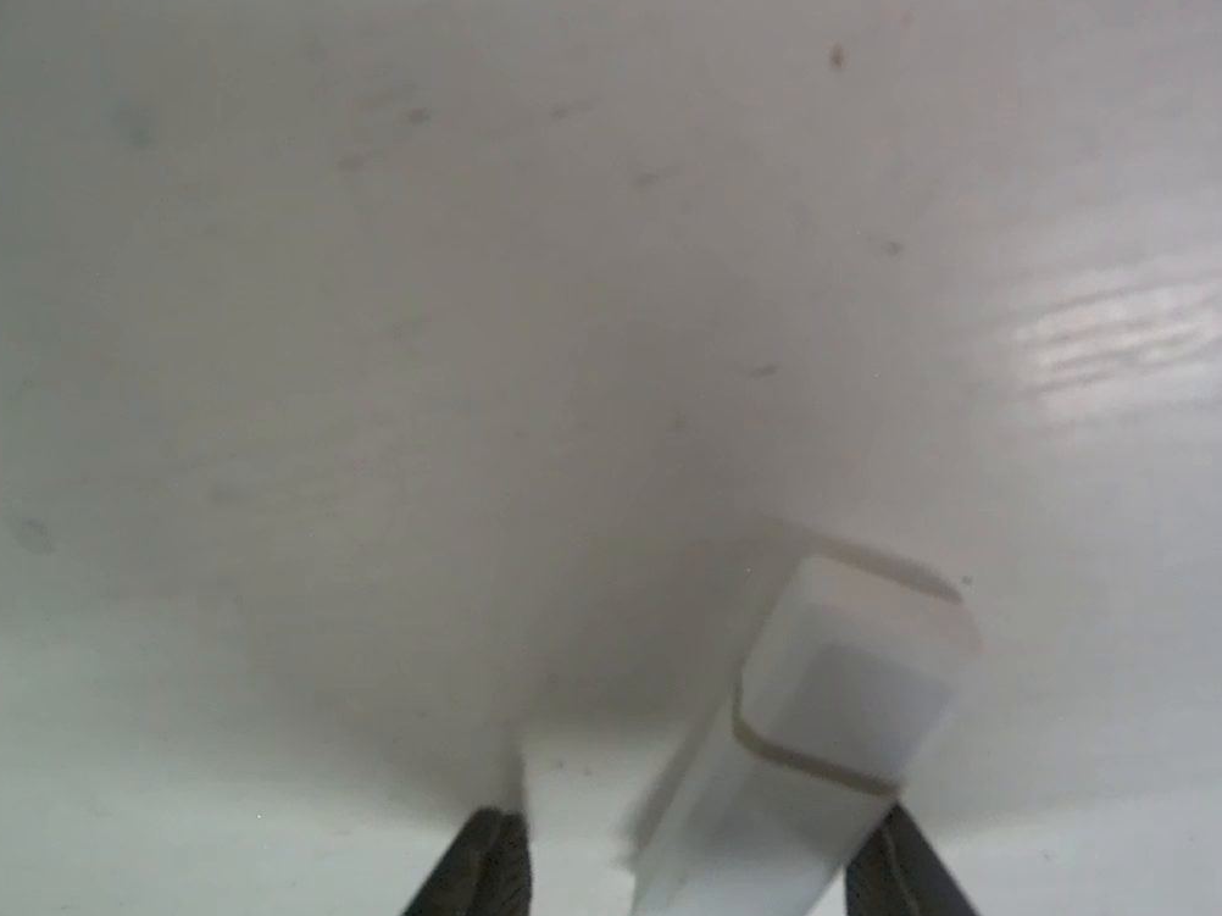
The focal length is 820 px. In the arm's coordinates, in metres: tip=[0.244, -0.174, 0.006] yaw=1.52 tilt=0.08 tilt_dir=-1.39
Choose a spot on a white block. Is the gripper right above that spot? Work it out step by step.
White block: at (801, 750)
Where the gripper would land: (699, 844)
Error right in the image: about 0.011 m
Error up in the image: about 0.020 m
Image right, in the arm's axes = (cos(yaw), sin(yaw)) = (cos(1.52), sin(1.52)) = (0.051, 0.999)
Image up, in the arm's axes = (-sin(yaw), cos(yaw)) = (-0.999, 0.051)
Move = error right * image right + error up * image up = 0.011 * (0.051, 0.999) + 0.020 * (-0.999, 0.051) = (-0.019, 0.012) m
New position = tip + move = (0.244, -0.174) + (-0.019, 0.012) = (0.225, -0.162) m
Length of the move = sqrt((-0.019)^2 + 0.012^2) = 0.022 m
Lined up (within 0.02 m)? 0.022 >= 0.02, so no
